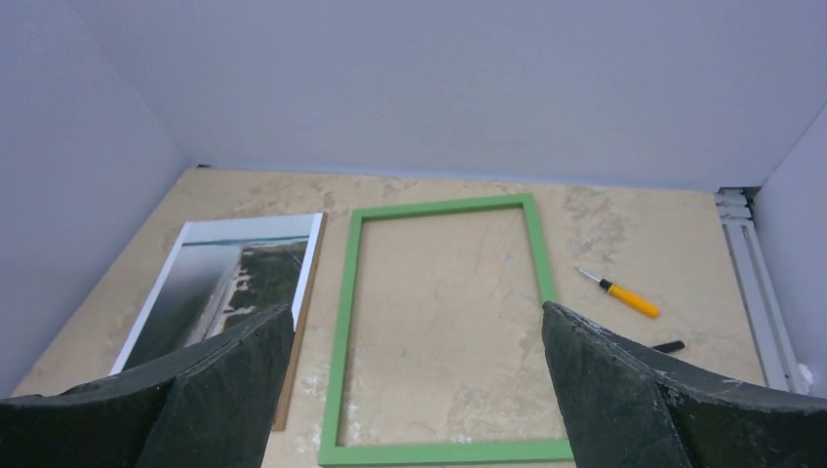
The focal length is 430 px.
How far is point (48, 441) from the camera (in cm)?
5.2
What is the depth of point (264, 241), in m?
0.800
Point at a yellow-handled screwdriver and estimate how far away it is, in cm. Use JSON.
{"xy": [624, 294], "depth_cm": 61.9}
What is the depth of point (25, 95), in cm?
67.8
